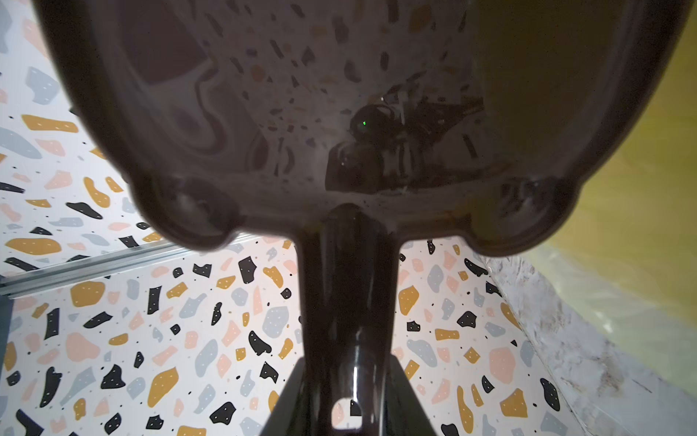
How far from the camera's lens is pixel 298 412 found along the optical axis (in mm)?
58

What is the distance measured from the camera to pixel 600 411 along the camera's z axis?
0.341 meters

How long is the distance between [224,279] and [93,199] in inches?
10.07

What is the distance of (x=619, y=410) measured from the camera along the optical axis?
0.318 meters

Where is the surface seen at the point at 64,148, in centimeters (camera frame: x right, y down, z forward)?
(-40.2, -9.2, 35.0)

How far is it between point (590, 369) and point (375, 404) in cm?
46.4

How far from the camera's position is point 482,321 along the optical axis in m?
0.518

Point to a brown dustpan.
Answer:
[302, 112]

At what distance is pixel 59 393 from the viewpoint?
423 mm

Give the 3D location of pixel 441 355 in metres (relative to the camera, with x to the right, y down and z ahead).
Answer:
(0.186, 0.257, 0.484)

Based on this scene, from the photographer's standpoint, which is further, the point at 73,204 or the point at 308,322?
the point at 73,204

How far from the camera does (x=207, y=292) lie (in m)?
0.523

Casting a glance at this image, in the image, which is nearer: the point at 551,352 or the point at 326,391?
the point at 326,391

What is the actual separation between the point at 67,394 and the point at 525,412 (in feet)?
2.741

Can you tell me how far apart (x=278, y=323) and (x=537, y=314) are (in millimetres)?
474

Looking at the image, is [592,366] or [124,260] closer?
[592,366]

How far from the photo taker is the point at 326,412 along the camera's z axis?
64 millimetres

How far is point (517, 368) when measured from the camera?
0.474m
